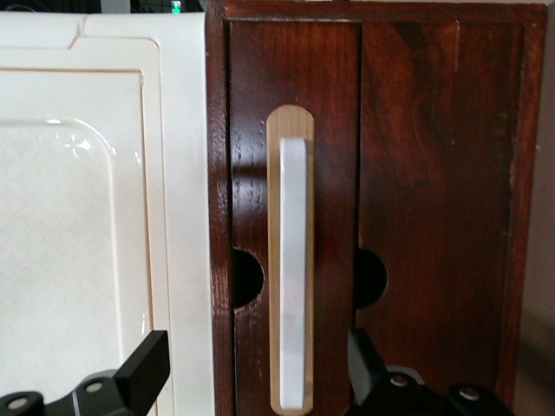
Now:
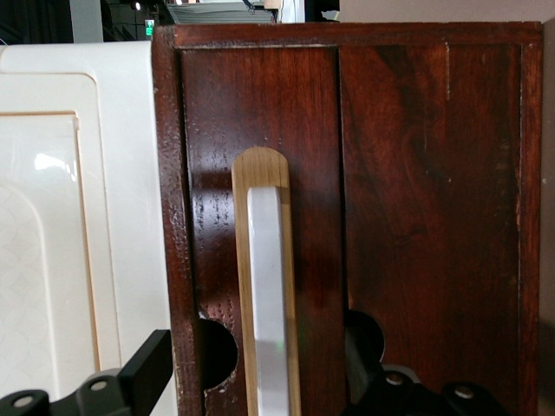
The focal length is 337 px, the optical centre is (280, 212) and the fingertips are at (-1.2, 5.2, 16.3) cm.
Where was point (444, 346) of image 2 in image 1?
[439, 286]
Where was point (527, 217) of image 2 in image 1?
[520, 179]
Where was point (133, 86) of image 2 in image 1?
[188, 50]
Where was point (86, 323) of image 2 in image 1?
[142, 246]
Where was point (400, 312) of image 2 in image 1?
[402, 254]
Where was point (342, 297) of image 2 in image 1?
[353, 237]
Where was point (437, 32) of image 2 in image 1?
[450, 11]
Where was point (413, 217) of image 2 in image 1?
[418, 173]
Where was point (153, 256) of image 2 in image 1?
[198, 191]
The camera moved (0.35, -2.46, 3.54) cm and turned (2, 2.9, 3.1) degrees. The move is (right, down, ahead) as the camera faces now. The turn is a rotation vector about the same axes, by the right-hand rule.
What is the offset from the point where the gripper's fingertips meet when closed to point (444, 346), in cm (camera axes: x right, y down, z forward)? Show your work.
Same point in image 1: (439, 286)
Lens distortion: small
Without the rotation = (439, 286) rotated by (-2, -2.9, -3.1) degrees = (424, 288)
Parallax in y = 288 - 346 = -58 px
Pixels from centre = 288 - 212 = 76 px
Depth = (focal length × move down - pixels from centre × move ahead) / parallax = (337 × (-2.46) - 76 × 3.54) / (-58) = (-829.02 - 269.04) / (-58) = -1098.06 / (-58) = 18.9 cm
Right of the camera = (x - centre x) × depth / focal length = (444 - 280) × 18.9 / 337 = 9.2 cm
Down from the camera = (y - centre y) × depth / focal length = (346 - 212) × 18.9 / 337 = 7.5 cm
Offset = (right, down, depth) - fingertips = (9.2, 7.5, 18.9) - (-1.2, 5.2, 16.3) = (10.4, 2.3, 2.6) cm
Between the fingers? no
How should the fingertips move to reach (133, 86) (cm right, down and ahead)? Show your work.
Same point in image 1: (188, 50)
Lens distortion: small
Without the rotation = (188, 50) rotated by (-2, -2.9, -3.1) degrees = (163, 67)
Parallax in x = 163 - 133 = 30 px
Pixels from centre = 163 - 280 = -117 px
Depth = (focal length × move right - pixels from centre × move ahead) / parallax = (337 × 0.35 - (-117) × 3.54) / 30 = (117.95 - (-414.18)) / 30 = 532.13 / 30 = 17.7 cm
Right of the camera = (x - centre x) × depth / focal length = (133 - 280) × 17.7 / 337 = -7.7 cm
Down from the camera = (y - centre y) × depth / focal length = (86 - 212) × 17.7 / 337 = -6.6 cm
Offset = (right, down, depth) - fingertips = (-7.7, -6.6, 17.7) - (-1.2, 5.2, 16.3) = (-6.5, -11.8, 1.4) cm
Between the fingers? no
